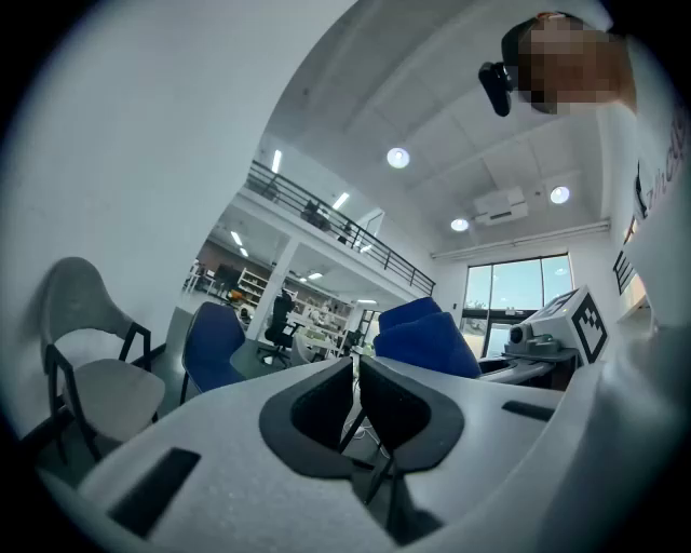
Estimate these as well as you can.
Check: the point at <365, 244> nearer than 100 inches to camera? No.
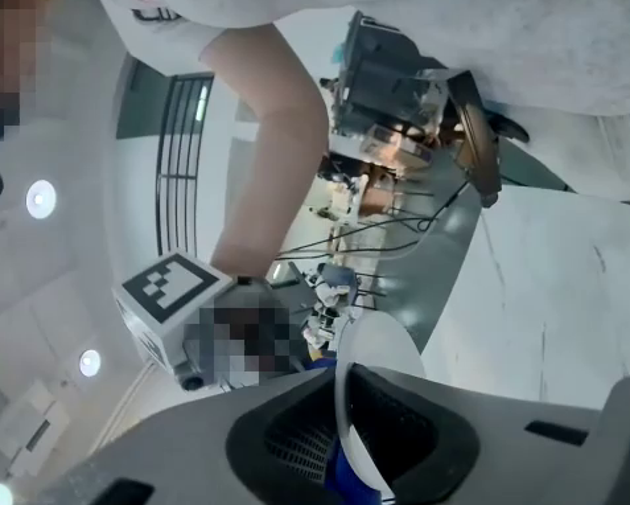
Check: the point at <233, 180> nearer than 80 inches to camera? No.
